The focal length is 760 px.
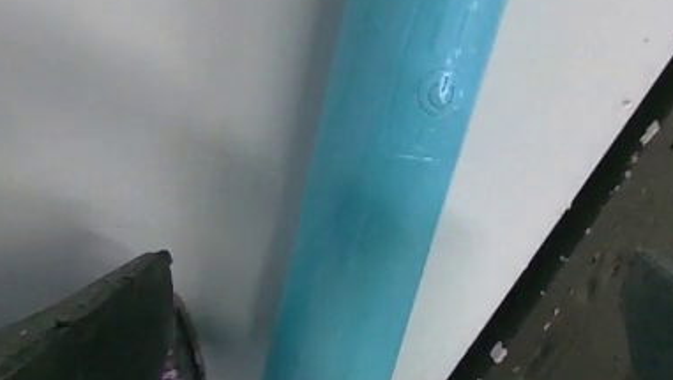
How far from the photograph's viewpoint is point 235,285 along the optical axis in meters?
0.202

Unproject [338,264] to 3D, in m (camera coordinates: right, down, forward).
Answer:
(0.001, 0.017, 0.174)

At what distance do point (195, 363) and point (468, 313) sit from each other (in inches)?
3.00

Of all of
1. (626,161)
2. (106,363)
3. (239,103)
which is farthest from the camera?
(626,161)

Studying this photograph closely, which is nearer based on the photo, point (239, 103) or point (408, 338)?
point (239, 103)

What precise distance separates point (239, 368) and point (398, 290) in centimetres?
5.7

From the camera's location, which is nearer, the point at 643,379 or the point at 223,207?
the point at 643,379

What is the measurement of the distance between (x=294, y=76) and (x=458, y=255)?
0.221ft

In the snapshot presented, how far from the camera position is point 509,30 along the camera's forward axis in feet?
0.622

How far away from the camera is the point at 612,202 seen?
209 millimetres

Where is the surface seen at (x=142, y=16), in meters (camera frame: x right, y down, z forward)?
(-0.043, -0.039, 0.175)

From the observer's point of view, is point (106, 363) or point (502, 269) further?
point (502, 269)

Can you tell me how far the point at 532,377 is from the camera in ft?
0.740

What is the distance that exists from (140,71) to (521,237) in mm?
110

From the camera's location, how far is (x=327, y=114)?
6.65 inches

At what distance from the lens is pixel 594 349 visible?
22.5 centimetres

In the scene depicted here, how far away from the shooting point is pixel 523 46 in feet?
0.627

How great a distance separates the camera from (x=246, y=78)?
0.602 feet

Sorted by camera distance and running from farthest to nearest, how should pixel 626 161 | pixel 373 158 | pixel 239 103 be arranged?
pixel 626 161, pixel 239 103, pixel 373 158

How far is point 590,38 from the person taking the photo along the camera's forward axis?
193 mm

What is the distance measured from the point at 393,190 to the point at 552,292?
7.8cm

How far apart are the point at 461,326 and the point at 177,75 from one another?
0.105m

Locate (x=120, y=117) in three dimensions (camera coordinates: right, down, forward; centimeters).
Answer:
(-5.0, -1.7, 18.3)
